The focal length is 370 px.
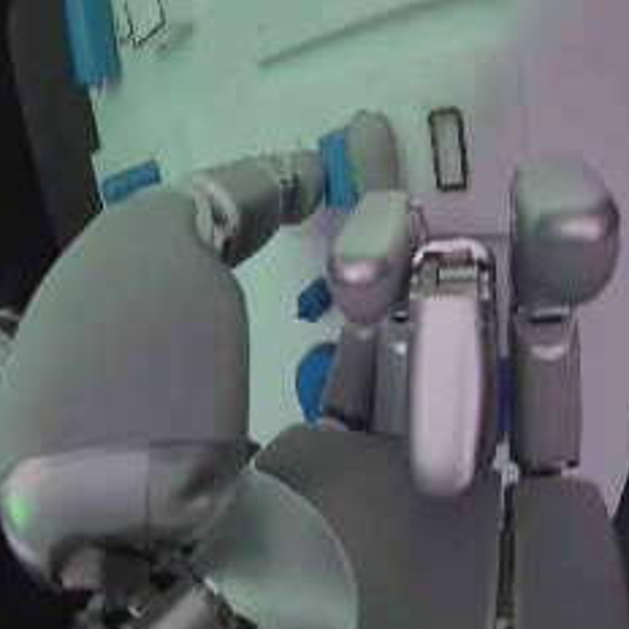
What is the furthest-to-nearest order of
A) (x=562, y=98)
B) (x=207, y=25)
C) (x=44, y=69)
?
(x=44, y=69)
(x=207, y=25)
(x=562, y=98)

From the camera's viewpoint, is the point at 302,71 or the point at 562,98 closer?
the point at 562,98

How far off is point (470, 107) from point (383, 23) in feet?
0.14

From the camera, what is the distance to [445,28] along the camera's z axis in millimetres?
103

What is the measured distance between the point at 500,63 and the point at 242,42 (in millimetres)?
119

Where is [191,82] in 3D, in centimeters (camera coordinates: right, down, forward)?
(-7.2, -10.5, 18.5)

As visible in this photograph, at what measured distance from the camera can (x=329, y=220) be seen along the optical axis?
0.549 ft

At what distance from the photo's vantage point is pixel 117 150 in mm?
265

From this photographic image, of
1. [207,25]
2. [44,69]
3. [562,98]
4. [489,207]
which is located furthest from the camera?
[44,69]

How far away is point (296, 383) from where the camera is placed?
0.21m

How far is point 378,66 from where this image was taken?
12.2 centimetres

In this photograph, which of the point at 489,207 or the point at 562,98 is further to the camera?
the point at 489,207

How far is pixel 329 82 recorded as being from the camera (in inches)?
5.32

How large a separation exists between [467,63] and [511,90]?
0.02 m

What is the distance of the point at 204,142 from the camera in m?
0.20

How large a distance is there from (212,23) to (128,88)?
11.1 cm

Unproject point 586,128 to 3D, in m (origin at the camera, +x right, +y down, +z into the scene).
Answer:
(0.088, -0.043, 0.092)

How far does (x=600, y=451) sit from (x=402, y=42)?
0.16m

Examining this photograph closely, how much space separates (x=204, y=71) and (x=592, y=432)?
9.44 inches

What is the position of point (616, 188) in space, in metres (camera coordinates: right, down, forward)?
(0.101, -0.028, 0.095)

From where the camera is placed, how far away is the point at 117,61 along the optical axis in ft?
0.71

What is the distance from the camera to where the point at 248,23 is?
5.47 inches

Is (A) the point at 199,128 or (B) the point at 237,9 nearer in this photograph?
(B) the point at 237,9
